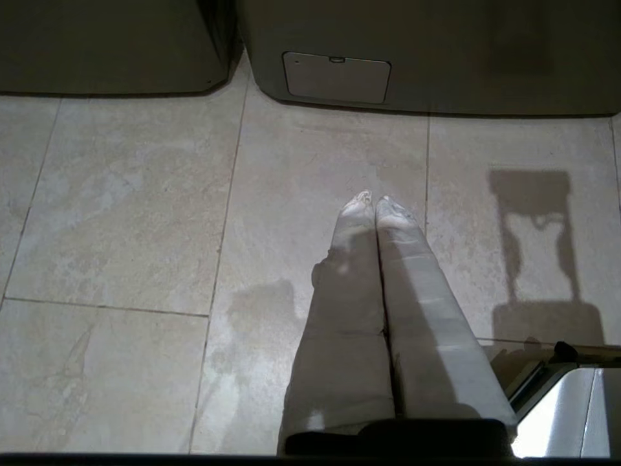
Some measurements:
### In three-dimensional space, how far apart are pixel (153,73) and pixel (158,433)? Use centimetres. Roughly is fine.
Just about 59 cm.

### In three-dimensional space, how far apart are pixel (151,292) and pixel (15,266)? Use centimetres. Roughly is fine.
Just about 24 cm.

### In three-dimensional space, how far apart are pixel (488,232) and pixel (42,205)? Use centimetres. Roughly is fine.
Just about 79 cm.

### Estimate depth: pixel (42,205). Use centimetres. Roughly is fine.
Somewhere near 77 cm.

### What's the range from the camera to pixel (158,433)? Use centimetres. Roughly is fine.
Maybe 66 cm.

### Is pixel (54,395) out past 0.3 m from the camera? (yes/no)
Yes

